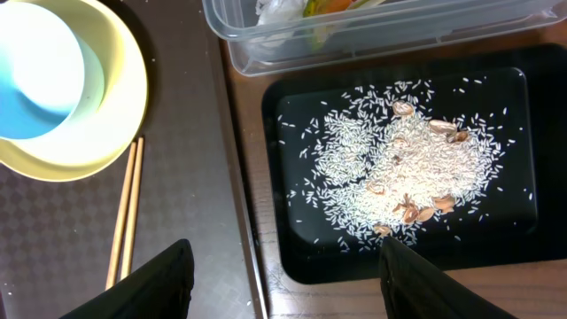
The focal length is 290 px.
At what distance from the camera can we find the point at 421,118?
283 millimetres

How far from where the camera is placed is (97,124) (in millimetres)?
295

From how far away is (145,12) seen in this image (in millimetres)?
290

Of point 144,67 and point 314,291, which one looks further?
point 314,291

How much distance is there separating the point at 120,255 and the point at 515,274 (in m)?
0.412

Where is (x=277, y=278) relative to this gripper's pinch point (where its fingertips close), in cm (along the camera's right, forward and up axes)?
(-0.3, 20.7, -9.2)

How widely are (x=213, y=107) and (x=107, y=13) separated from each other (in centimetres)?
13.4

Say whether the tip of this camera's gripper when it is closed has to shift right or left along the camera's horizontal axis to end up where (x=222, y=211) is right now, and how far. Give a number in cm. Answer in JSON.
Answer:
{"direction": "left", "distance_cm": 6.0}

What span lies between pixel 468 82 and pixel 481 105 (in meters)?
0.025

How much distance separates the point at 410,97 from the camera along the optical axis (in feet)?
0.929

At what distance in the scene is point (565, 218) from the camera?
26.5 cm

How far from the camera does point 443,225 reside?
288 mm

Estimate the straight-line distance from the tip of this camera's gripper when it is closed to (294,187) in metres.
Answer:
0.199

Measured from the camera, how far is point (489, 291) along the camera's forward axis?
29.3 centimetres

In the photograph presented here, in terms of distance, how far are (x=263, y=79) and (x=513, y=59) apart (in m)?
0.237

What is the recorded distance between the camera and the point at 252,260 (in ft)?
0.978

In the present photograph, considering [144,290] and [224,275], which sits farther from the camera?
[224,275]

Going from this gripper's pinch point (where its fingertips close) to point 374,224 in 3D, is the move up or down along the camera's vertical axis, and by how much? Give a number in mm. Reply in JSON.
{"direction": "down", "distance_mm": 33}

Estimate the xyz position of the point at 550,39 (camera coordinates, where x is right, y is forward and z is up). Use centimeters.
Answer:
(25.8, 27.3, 11.3)

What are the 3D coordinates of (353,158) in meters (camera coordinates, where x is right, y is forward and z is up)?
(0.072, 0.288, 0.000)

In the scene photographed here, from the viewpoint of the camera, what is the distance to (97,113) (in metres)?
0.294

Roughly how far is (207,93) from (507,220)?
0.327 metres

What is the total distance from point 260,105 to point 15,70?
0.834 feet

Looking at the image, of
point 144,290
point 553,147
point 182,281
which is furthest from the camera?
point 553,147

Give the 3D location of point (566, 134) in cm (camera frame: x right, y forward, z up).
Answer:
(25.6, 25.6, 2.1)

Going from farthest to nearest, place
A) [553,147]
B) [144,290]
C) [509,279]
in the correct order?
[509,279] > [553,147] > [144,290]

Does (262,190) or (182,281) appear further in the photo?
(262,190)
